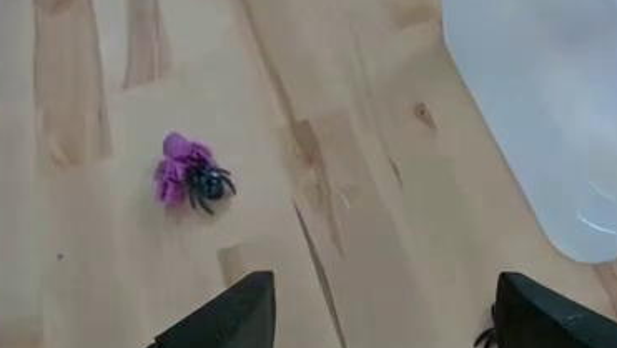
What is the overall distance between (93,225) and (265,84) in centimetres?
12.5

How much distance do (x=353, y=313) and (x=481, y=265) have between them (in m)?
0.064

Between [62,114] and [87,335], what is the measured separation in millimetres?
145

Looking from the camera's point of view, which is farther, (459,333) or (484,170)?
(484,170)

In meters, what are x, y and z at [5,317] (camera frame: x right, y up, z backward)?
(-0.145, -0.069, -0.264)

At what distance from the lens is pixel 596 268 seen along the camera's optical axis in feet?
0.785

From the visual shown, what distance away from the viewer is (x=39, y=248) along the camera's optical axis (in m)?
0.283

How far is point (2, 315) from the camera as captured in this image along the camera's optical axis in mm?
265

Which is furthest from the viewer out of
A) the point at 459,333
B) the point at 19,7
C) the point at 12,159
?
the point at 19,7

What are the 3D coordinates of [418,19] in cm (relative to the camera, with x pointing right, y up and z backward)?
(7.0, 9.7, -34.5)

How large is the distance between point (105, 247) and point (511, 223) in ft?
0.666

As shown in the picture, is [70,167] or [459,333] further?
[70,167]

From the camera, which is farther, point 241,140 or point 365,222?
point 241,140

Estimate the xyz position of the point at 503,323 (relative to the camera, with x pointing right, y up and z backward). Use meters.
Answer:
(0.037, -0.029, -0.100)

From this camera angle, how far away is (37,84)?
0.353 metres

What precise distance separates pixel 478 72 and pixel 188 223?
0.176 m

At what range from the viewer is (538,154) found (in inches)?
10.61

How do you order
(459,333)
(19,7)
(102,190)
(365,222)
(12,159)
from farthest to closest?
(19,7) → (12,159) → (102,190) → (365,222) → (459,333)

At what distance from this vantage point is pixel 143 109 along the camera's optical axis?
1.082ft

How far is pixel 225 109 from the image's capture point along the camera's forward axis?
0.322 meters

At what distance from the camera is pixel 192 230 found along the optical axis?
278 mm

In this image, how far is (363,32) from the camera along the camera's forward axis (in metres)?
0.344
